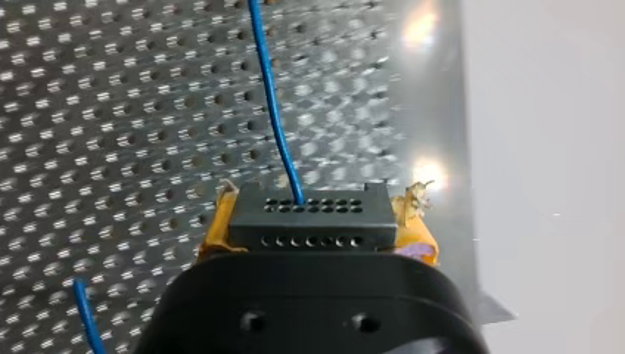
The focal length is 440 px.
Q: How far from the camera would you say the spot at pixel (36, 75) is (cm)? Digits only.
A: 29.1
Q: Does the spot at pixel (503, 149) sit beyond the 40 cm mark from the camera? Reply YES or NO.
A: NO
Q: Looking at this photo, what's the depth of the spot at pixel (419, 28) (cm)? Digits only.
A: 30.3
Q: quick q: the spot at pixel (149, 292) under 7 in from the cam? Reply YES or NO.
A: NO
